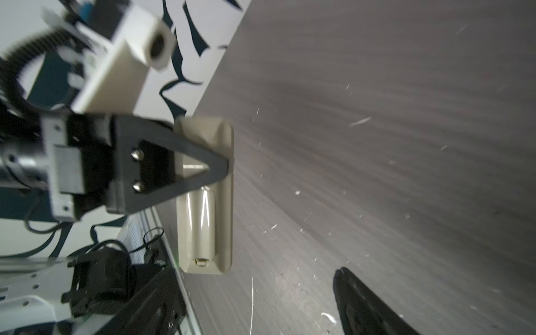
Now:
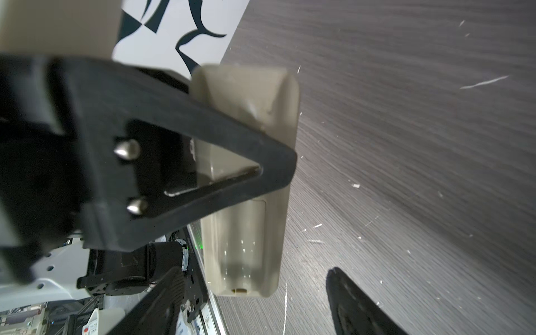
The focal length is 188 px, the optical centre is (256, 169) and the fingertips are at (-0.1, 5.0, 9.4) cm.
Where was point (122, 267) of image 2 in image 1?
[105, 280]
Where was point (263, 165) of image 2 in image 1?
[210, 166]
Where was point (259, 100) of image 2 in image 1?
[208, 133]
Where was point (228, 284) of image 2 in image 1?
[192, 257]
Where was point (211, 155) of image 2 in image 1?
[183, 162]
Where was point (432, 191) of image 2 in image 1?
[340, 190]
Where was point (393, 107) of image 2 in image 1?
[315, 137]
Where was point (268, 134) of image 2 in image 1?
[213, 150]
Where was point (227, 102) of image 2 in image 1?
[192, 134]
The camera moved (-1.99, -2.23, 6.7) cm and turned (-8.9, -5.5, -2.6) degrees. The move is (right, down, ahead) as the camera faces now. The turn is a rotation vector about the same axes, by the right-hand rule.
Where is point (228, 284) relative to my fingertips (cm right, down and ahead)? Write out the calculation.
Same point in image 1: (192, 257)
Lens distortion: small
Without the rotation = (192, 257) rotated by (8.9, 5.5, 2.6) degrees = (212, 219)
Shift in y = 219 - 284 = -65 px
Pixels from centre = 219 - 169 = 50 px
Depth = (focal length × move down - pixels from centre × move ahead) / shift = (188 × (-2.23) - 50 × 6.7) / (-65) = (-419.24 - 335) / (-65) = -754.24 / (-65) = 11.6 cm
Right of the camera ≈ -1.7 cm
Down from the camera ≈ 6.7 cm
From the fingertips = (right, down, depth) - fingertips = (-1.7, 6.7, 11.6) - (-0.1, 5.0, 9.4) = (-1.6, 1.7, 2.2) cm
Between the fingers? no
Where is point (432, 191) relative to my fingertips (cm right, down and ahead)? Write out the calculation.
Same point in image 1: (340, 190)
Lens distortion: small
Without the rotation = (340, 190) rotated by (8.9, 5.5, 2.6) degrees = (362, 165)
Shift in x = 362 - 432 = -70 px
Pixels from centre = 362 - 256 = 106 px
Depth = (focal length × move right - pixels from centre × move ahead) / shift = (188 × (-1.99) - 106 × 6.7) / (-70) = (-374.12 - 710.2) / (-70) = -1084.32 / (-70) = 15.5 cm
Right of the camera ≈ 14.7 cm
Down from the camera ≈ 1.6 cm
From the fingertips = (right, down, depth) - fingertips = (14.7, 1.6, 15.5) - (-0.1, 5.0, 9.4) = (14.8, -3.4, 6.1) cm
Between the fingers? no
